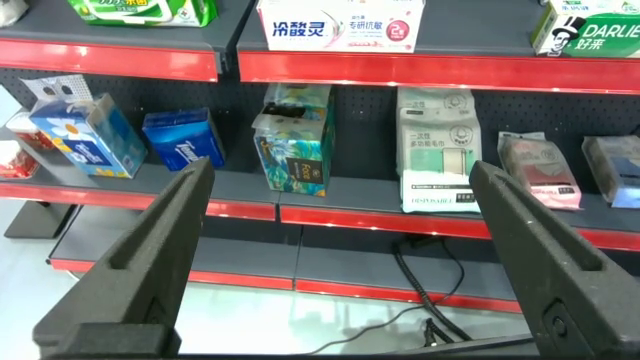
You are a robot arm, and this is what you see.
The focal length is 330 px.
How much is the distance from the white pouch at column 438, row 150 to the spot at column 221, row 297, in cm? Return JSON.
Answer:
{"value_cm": 88.6}
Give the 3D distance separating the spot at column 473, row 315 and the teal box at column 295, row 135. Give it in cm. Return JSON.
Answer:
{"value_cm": 88.7}
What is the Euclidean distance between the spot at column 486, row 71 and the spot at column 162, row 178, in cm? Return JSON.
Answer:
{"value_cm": 73.9}
